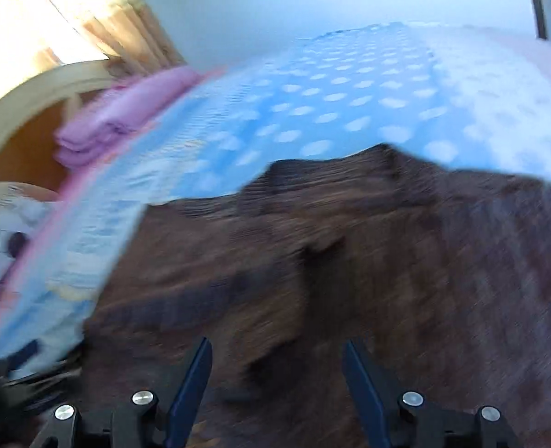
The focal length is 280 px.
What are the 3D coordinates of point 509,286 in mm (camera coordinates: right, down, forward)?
(128, 28, 112)

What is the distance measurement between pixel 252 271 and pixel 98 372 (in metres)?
0.165

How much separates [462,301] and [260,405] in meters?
0.121

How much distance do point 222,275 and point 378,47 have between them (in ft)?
2.268

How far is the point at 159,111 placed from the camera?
92.0cm

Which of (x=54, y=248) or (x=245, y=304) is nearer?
(x=245, y=304)

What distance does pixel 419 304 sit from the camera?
13.0cm

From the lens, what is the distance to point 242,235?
0.770 feet

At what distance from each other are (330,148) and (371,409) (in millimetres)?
266

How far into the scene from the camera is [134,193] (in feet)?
1.375

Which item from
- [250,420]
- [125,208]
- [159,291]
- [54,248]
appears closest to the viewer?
[250,420]

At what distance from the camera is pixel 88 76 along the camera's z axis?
102.9 cm

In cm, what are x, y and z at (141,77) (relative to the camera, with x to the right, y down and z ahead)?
(-67.9, -78.6, 120.2)

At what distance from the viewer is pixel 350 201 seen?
0.682ft

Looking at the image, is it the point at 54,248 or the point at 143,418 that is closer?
the point at 143,418

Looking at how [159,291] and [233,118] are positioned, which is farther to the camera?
[233,118]

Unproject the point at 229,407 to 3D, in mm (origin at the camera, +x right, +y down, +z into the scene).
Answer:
(-26, 102, 132)

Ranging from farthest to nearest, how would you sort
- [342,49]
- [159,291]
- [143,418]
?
[342,49], [159,291], [143,418]

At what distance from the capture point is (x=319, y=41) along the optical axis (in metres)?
0.903

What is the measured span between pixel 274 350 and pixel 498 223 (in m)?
0.162

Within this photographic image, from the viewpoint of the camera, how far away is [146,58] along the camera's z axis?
4.203 feet

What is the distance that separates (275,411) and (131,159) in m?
0.624

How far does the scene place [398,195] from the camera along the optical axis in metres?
0.189
